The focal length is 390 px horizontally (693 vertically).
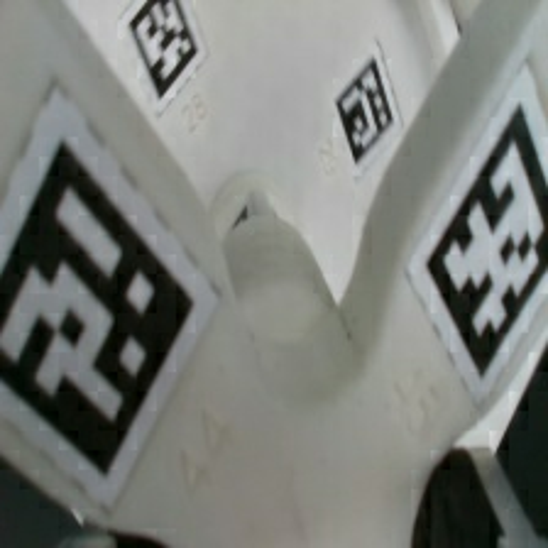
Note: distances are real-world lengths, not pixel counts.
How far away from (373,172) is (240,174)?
0.062 m

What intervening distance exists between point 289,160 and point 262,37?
0.031m

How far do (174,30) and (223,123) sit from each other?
0.028 metres

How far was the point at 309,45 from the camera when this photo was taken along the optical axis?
6.59 inches

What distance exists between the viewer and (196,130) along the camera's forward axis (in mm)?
161

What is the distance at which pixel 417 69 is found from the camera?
0.571 ft

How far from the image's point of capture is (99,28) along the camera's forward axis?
15.4 centimetres

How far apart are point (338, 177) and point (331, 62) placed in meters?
0.029

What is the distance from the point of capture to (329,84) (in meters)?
0.171

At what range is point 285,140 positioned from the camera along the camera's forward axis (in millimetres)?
172

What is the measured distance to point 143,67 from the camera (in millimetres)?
154

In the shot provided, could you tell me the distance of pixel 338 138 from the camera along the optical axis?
0.175 m

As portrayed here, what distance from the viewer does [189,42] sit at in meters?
0.161

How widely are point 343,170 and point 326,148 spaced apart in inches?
0.40

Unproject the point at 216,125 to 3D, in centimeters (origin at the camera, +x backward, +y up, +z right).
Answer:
(-16.3, 3.4, -2.6)

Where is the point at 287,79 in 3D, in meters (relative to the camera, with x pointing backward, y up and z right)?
(-0.169, 0.047, 0.004)

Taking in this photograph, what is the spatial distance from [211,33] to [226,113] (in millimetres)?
19

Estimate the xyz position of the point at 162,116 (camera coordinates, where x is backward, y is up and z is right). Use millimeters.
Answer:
(-157, 35, -47)
